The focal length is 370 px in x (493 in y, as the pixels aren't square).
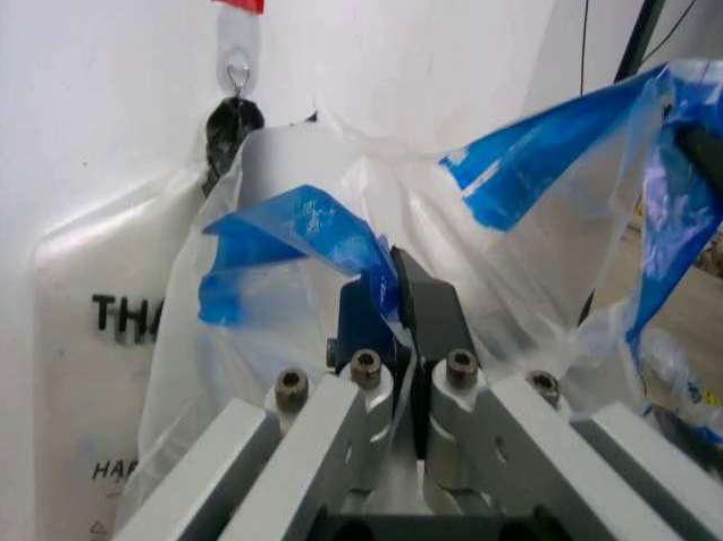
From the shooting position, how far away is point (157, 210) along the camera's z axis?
35.9 cm

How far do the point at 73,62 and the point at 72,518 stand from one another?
346mm

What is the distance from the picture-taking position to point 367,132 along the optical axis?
0.493 m

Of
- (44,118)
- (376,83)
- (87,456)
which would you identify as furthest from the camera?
(376,83)

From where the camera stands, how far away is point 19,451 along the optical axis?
0.369 metres

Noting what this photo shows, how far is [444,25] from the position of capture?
50.8cm

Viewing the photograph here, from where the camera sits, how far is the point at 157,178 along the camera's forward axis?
1.189 feet

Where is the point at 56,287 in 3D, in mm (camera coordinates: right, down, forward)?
(-276, 12, 330)

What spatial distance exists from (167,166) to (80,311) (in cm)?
13.0

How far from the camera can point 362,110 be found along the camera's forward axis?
1.564 feet

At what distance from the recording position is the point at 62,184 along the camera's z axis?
32.2 centimetres

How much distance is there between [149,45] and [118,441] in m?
0.304

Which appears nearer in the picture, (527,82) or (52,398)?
(52,398)

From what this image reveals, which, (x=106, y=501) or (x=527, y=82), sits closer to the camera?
(x=106, y=501)

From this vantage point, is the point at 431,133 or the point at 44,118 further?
the point at 431,133

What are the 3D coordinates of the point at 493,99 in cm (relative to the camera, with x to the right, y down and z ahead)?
(21.9, -21.3, 61.6)

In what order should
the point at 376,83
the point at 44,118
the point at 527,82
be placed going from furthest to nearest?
the point at 527,82
the point at 376,83
the point at 44,118

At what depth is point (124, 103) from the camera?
0.329 meters

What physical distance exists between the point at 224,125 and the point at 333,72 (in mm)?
142

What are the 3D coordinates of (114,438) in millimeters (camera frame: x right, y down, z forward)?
(-264, 134, 390)

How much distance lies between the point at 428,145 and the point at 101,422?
1.614 ft

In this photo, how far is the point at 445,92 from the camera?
0.550 m

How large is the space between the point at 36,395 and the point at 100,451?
0.075 m
